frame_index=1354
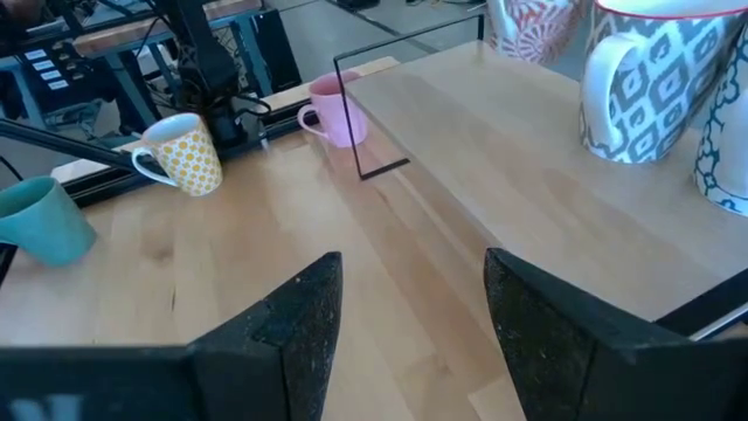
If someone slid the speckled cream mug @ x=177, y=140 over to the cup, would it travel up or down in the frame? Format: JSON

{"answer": "down"}

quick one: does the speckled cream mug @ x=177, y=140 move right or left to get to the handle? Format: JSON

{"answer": "right"}

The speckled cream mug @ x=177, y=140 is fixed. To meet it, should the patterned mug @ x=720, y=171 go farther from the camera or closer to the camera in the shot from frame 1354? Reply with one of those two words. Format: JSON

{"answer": "farther"}

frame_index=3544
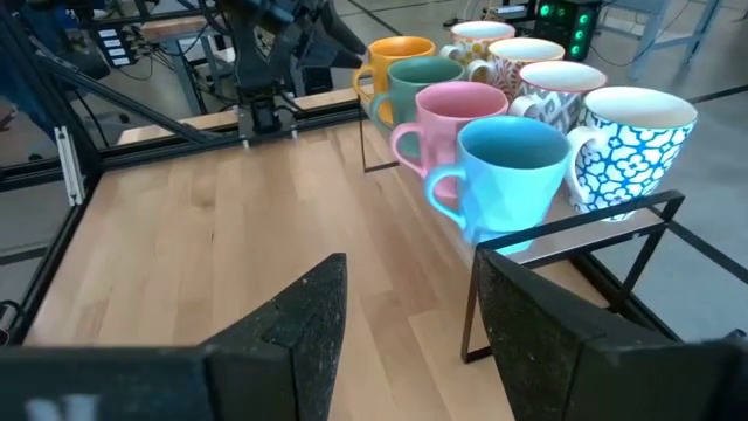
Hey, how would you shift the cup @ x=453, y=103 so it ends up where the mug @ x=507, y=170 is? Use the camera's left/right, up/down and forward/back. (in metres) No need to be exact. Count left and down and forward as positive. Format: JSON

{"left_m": -0.02, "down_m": 0.08, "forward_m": -0.12}

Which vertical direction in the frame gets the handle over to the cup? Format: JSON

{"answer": "up"}

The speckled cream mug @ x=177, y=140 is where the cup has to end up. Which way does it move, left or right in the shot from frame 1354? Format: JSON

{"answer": "right"}

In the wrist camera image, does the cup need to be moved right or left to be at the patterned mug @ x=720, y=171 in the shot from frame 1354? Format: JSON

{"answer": "right"}

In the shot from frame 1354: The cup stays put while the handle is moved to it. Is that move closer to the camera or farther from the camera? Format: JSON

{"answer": "farther"}

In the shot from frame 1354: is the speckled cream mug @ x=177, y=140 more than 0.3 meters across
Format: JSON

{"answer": false}

